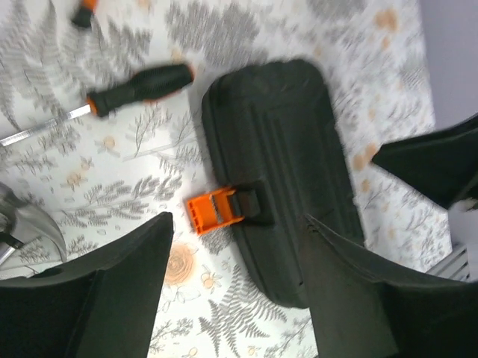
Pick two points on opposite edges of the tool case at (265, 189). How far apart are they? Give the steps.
Physical size ≈ 14.9 cm
Edges: (215, 202), (346, 169)
Size in the image = sqrt((346 - 215)^2 + (202 - 169)^2) = 135 px
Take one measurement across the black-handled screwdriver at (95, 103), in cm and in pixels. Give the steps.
Physical size ≈ 2.1 cm
Edges: (91, 91), (100, 117)
Size in the image = sqrt((100 - 91)^2 + (117 - 91)^2) = 28 px
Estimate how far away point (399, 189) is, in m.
0.513
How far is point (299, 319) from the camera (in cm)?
36.5
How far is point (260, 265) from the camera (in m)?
0.290
